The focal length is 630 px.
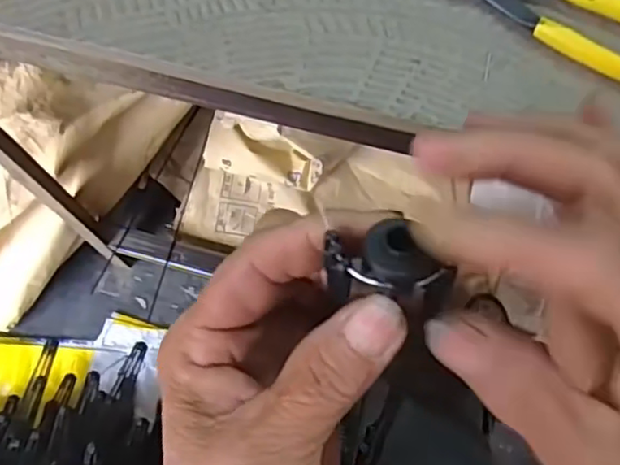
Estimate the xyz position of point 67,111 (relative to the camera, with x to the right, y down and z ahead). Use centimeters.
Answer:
(-29.8, -14.9, 76.8)

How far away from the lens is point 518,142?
0.165 meters

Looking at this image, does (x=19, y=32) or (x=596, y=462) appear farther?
(x=19, y=32)

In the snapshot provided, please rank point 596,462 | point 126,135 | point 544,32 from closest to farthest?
1. point 596,462
2. point 544,32
3. point 126,135

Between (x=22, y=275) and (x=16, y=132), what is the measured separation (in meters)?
0.309

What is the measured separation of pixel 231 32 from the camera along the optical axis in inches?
14.21

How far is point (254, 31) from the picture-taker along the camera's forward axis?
36.2 cm

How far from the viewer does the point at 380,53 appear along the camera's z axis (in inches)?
13.95

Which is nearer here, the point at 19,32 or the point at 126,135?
the point at 19,32

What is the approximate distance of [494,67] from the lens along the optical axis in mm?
351

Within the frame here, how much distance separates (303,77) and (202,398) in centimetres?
21.3

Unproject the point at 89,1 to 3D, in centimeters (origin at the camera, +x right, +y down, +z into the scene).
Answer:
(-13.2, -13.9, 36.8)

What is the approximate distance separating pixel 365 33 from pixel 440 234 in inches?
9.46

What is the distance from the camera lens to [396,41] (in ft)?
1.174

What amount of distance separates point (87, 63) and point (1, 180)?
50.7 cm

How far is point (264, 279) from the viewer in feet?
0.603

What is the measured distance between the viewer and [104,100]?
0.769 metres

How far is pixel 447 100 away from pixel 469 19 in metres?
0.058

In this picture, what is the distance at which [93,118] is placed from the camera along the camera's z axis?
0.800 metres

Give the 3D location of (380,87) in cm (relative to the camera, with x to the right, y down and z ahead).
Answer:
(3.9, -8.1, 34.6)

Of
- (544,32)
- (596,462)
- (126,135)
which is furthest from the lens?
(126,135)

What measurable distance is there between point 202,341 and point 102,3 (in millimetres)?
264
